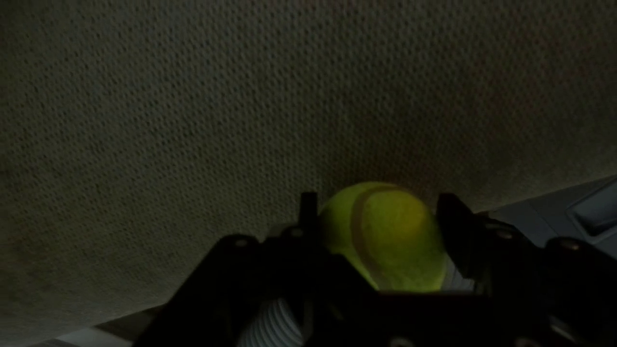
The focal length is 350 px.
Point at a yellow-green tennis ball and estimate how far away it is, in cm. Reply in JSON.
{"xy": [378, 222], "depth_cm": 14.3}
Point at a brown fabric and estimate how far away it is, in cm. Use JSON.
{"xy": [191, 110], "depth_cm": 15.6}
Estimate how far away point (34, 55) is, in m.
0.156
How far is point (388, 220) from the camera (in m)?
0.143
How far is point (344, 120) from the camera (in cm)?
15.8
